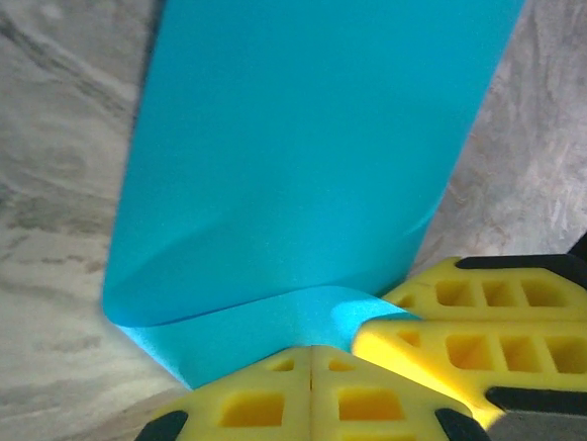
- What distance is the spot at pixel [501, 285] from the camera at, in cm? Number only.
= 11.5
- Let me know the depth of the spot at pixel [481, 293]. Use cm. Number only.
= 11.1
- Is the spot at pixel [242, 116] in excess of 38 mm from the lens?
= yes
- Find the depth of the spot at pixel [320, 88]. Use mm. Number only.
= 78
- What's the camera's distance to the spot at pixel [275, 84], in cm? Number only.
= 6.9
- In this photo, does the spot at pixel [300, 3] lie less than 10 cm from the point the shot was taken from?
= yes
